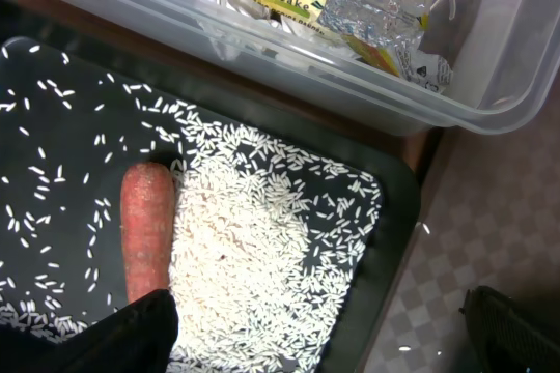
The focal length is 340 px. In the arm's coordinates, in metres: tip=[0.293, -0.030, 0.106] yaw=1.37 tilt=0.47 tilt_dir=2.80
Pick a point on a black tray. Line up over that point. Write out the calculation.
Black tray: pixel (10, 22)
Spot straight below the gripper: (303, 244)
Offset right in the image: about -0.173 m
Offset up in the image: about 0.130 m
Image right, in the arm's axes = (cos(yaw), sin(yaw)) = (cos(1.37), sin(1.37)) = (0.199, 0.980)
Image up, in the arm's axes = (-sin(yaw), cos(yaw)) = (-0.980, 0.199)
Move = offset right * image right + offset up * image up = -0.173 * (0.199, 0.980) + 0.130 * (-0.980, 0.199) = (-0.162, -0.144) m
New position = tip + move = (0.293, -0.030) + (-0.162, -0.144) = (0.131, -0.174) m
Distance to move = sqrt((-0.162)^2 + (-0.144)^2) = 0.217 m
Already lined up (within 0.02 m)? 0.217 >= 0.02, so no
